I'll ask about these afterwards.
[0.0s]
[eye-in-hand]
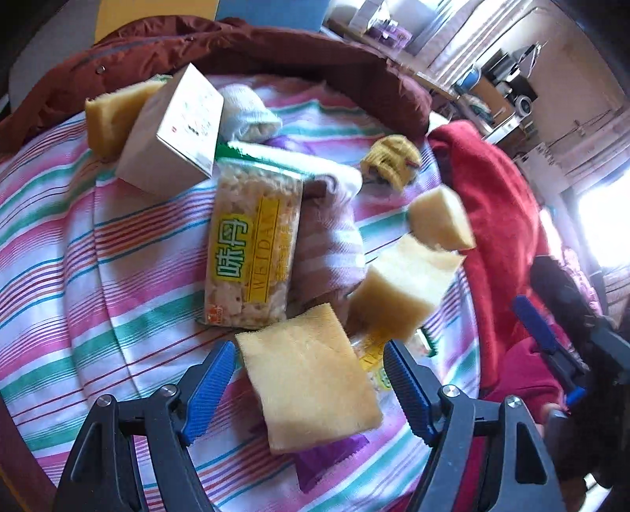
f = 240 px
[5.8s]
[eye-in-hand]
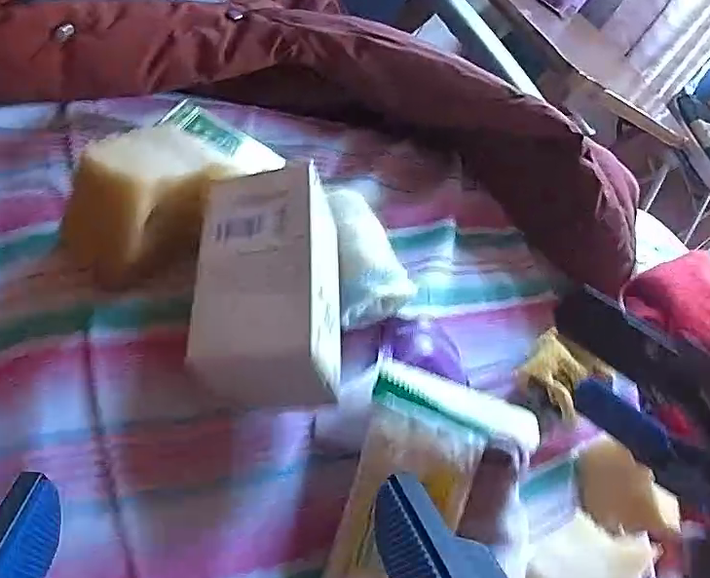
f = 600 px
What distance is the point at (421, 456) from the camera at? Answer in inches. 9.1 inches
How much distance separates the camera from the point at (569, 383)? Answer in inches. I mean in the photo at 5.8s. 14.3 inches
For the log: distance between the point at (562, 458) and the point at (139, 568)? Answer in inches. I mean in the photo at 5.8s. 11.2 inches
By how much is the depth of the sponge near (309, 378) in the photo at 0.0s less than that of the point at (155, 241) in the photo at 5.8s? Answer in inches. 5.3 inches
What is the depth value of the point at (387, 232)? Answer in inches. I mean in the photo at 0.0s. 9.4 inches
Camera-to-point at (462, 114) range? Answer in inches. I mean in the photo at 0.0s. 44.6 inches
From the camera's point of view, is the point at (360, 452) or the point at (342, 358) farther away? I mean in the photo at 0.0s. The point at (360, 452)
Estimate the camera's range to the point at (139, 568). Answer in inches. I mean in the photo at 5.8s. 7.7 inches
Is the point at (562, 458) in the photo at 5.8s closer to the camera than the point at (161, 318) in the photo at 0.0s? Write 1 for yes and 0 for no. 0
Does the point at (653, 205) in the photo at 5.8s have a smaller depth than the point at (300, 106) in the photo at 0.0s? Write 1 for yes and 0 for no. 0
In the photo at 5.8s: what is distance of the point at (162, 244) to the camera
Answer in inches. 10.1 inches
